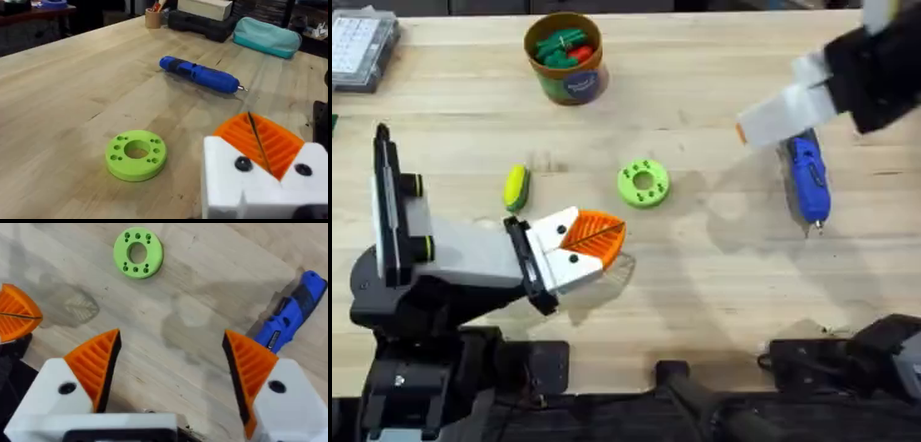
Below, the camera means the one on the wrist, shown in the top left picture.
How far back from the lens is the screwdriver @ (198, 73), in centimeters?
54.1 centimeters.
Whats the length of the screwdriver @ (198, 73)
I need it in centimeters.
22.5 centimeters.
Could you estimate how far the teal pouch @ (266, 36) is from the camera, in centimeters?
81.6 centimeters.
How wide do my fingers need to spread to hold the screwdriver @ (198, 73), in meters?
0.045 meters.
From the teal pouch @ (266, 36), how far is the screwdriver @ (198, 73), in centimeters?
40.9 centimeters.
